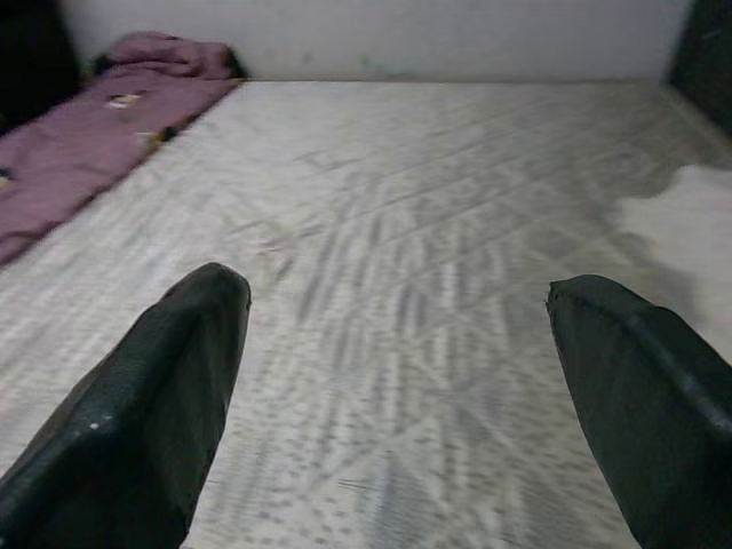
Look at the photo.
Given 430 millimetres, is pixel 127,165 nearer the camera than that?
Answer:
No
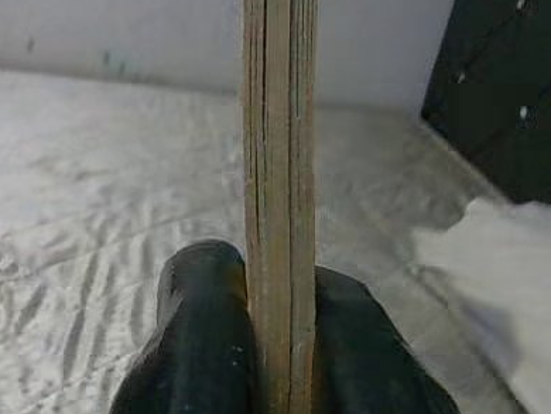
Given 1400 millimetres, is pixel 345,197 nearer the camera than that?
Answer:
Yes
